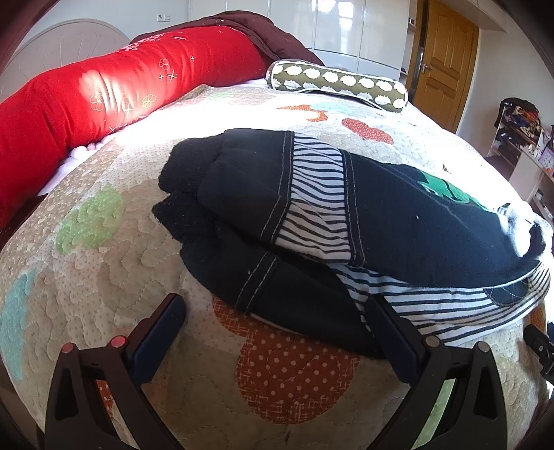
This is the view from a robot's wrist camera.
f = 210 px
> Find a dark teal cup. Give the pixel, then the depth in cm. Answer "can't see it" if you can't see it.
can't see it
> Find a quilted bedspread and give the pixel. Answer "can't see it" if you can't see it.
column 121, row 263
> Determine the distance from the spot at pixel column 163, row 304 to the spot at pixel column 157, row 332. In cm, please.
distance from the spot at pixel column 163, row 304 to the spot at pixel column 157, row 332 is roughly 1.8 cm
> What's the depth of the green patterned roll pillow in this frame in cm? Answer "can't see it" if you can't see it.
The depth of the green patterned roll pillow is 45.9 cm.
